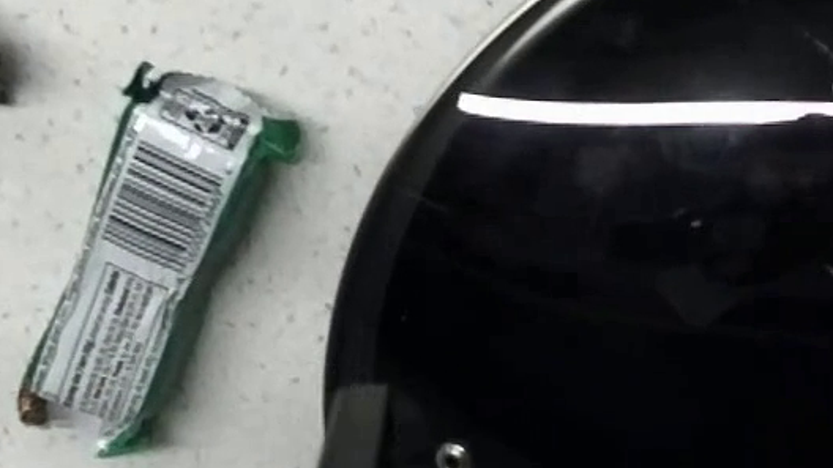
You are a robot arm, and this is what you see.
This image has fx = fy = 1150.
Question: What's the distance from my viewpoint to the barcode near [164, 202]? [cm] Number only.
Answer: 32.1

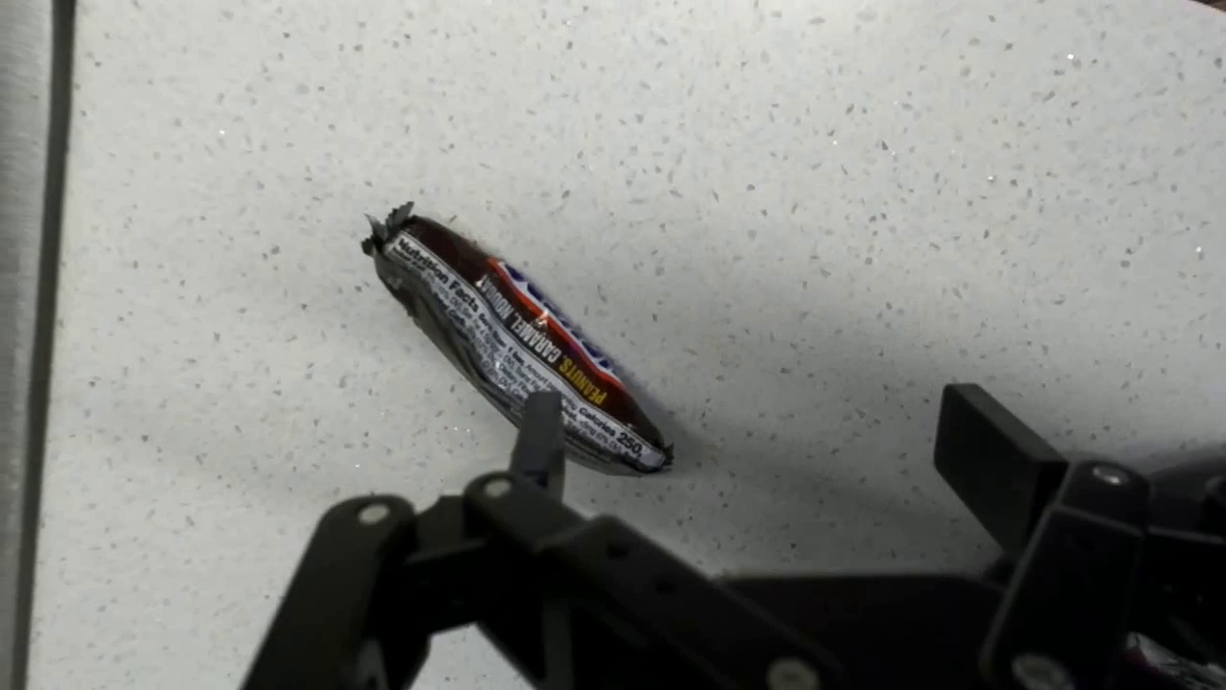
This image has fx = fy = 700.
Question: What's the distance from my viewpoint to the dark brown snack-bar packet near [521, 351]? [cm] Number only.
Answer: 23.4

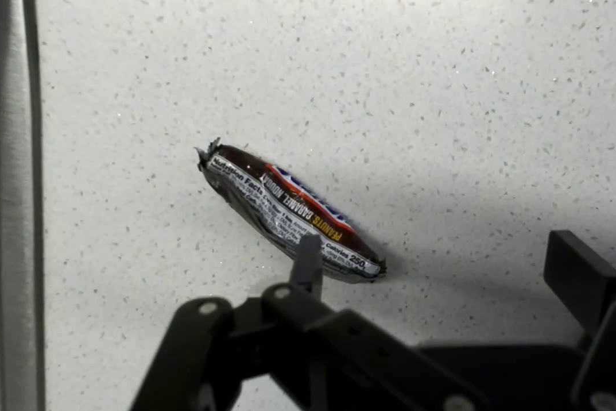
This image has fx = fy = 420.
Question: What's the distance from my viewpoint to the dark brown snack-bar packet near [268, 196]? [cm] Number only.
Answer: 23.8

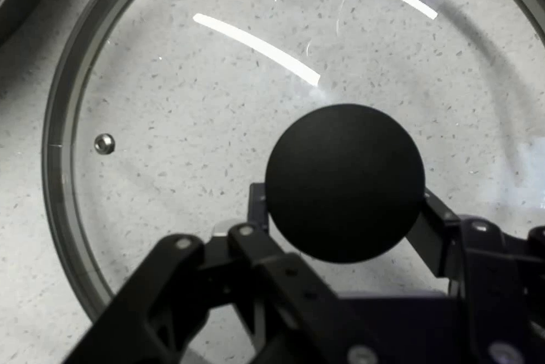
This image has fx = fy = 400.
Question: What's the distance from my viewpoint to the round black knob near [345, 170]? [cm] Number only.
Answer: 14.7

